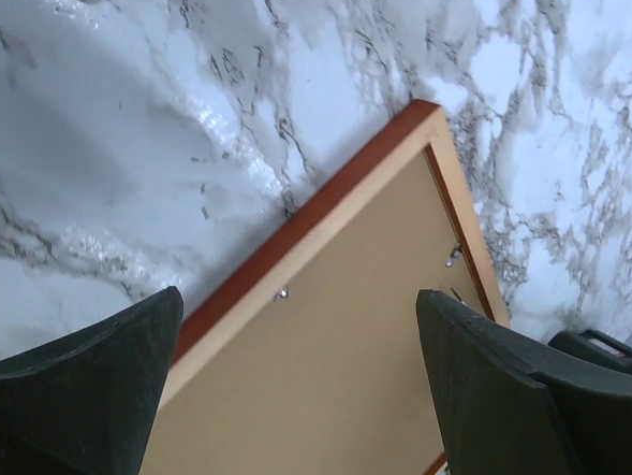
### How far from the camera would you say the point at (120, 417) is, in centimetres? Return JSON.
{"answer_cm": 10.1}

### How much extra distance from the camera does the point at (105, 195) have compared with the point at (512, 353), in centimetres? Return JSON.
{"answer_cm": 8.0}

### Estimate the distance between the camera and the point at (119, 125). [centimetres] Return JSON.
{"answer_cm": 15.8}

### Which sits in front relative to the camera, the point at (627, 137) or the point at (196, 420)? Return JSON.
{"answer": "point at (196, 420)"}

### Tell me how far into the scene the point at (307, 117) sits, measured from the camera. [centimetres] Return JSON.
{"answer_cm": 20.2}

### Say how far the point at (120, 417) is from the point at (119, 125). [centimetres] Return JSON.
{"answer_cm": 10.6}

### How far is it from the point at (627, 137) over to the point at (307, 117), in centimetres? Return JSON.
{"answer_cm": 38.0}

